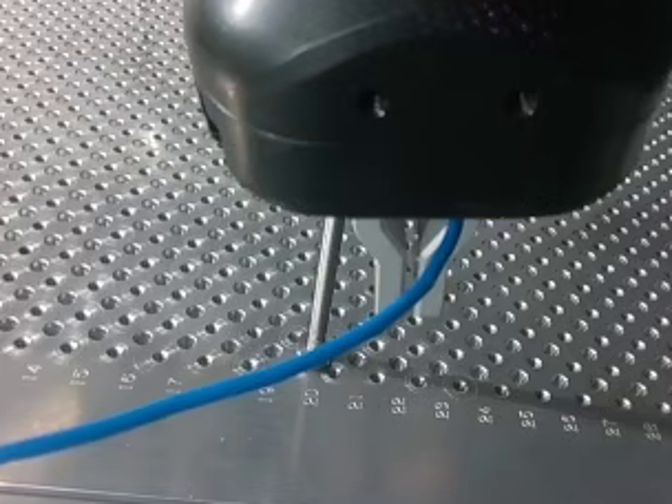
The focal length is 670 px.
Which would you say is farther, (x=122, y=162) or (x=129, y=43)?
(x=129, y=43)

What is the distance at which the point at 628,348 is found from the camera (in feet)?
1.136

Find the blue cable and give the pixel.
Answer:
(158, 403)

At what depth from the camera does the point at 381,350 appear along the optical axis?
32.5cm

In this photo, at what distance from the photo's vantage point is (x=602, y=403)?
1.036ft

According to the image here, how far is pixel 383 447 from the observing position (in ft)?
0.929

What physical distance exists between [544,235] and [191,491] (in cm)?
26.1

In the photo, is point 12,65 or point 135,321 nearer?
point 135,321

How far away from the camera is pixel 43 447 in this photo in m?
0.266

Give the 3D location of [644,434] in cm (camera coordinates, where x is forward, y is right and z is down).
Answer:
(30.5, 14.3, 8.4)

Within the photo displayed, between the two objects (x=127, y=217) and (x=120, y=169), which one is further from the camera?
(x=120, y=169)

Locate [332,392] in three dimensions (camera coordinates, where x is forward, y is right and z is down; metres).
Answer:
(0.303, -0.001, 0.064)

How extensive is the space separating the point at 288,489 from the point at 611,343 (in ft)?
0.620

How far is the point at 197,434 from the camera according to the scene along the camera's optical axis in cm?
27.8

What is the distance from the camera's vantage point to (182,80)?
503 mm

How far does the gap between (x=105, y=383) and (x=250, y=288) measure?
0.086 metres

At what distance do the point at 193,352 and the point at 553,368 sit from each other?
0.574ft

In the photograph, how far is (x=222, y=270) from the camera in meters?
0.356
